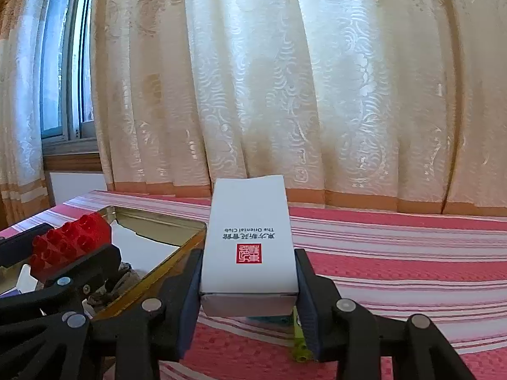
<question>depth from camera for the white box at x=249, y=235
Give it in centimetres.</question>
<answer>11.8 cm</answer>
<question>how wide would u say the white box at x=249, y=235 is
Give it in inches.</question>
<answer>1.6 in</answer>
